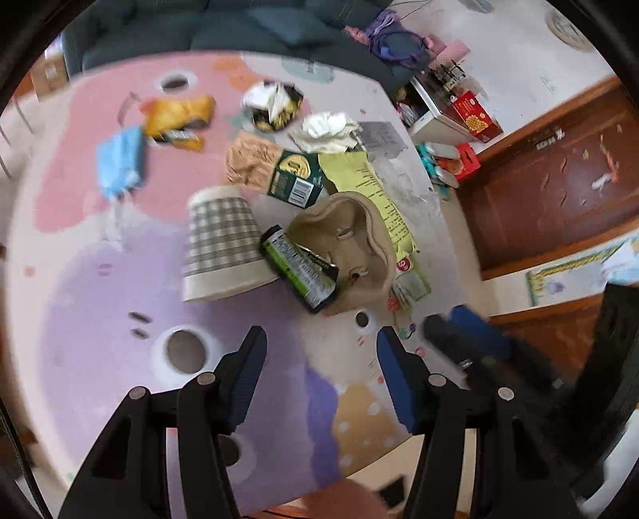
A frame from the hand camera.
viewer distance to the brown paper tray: 24.6 centimetres
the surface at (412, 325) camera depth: 29.9 centimetres
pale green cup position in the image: no pale green cup in view
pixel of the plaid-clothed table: not in frame
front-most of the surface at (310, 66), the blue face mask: the blue face mask
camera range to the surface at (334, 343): 24.6 centimetres
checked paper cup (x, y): (222, 244)
